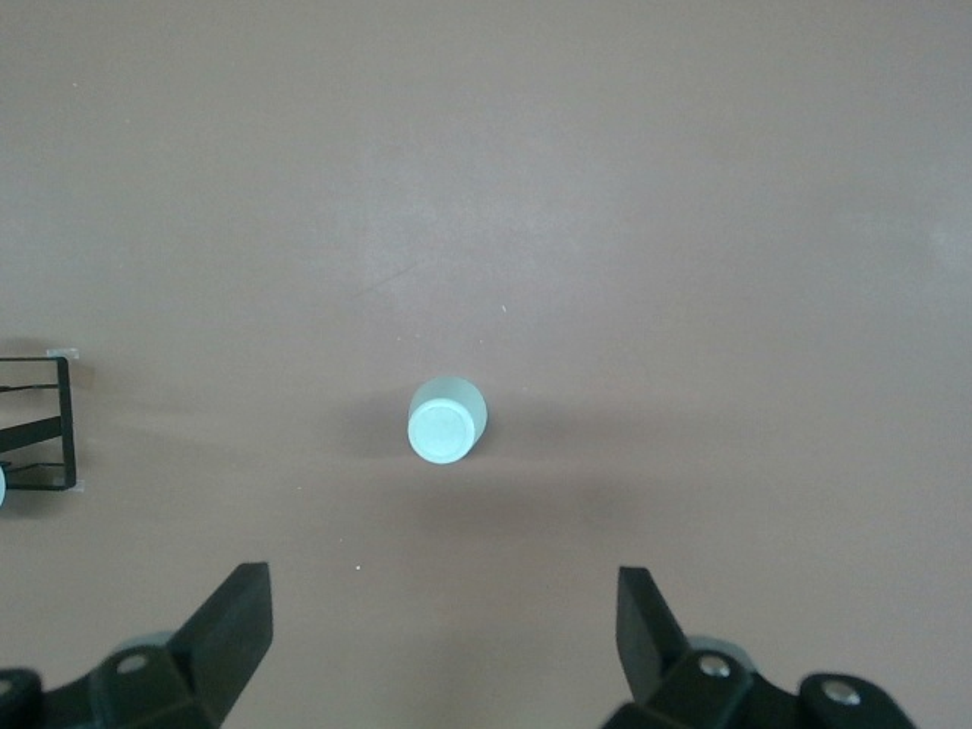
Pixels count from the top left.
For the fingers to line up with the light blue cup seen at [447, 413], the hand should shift 0.022 m to the left.
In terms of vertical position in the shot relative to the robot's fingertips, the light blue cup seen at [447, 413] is further up.
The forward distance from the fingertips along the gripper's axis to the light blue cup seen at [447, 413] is 0.329 m.
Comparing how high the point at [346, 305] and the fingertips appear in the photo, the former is higher.
